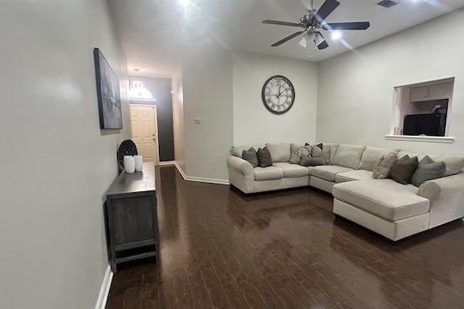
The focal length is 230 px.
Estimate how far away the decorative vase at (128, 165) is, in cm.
290.6
